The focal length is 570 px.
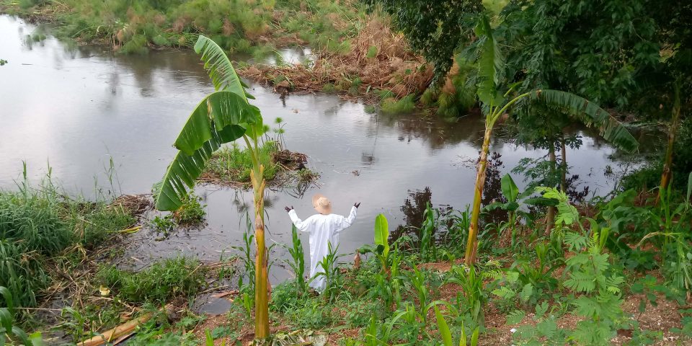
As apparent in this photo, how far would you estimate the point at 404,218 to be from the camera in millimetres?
8203

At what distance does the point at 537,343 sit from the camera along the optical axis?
12.3 feet

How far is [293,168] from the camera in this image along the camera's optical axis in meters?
9.70

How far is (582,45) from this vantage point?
225 inches

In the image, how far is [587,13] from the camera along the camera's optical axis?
18.6 ft

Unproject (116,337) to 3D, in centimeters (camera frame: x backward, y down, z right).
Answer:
(-545, 158, -221)

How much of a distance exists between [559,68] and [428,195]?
11.8 feet

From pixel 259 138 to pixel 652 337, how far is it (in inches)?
306

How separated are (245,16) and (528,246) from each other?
13.9m

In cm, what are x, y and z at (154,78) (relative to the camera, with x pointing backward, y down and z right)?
(-1499, -250, -505)

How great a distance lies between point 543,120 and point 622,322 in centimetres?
294

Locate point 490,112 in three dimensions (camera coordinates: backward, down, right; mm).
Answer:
(-5680, -609, 1446)

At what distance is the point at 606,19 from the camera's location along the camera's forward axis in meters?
5.65

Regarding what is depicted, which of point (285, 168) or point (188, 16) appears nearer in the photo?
point (285, 168)

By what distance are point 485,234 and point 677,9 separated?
3.47m

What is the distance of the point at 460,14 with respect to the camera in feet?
25.7

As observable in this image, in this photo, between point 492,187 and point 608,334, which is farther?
point 492,187

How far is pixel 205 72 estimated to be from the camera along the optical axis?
52.5 feet

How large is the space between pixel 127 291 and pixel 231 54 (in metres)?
12.9

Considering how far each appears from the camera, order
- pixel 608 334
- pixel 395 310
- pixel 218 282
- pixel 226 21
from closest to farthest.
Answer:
pixel 608 334 < pixel 395 310 < pixel 218 282 < pixel 226 21

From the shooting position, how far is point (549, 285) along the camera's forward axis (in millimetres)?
5219

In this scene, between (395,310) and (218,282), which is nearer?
(395,310)

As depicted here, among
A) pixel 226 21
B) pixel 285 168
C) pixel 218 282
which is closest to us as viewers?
pixel 218 282
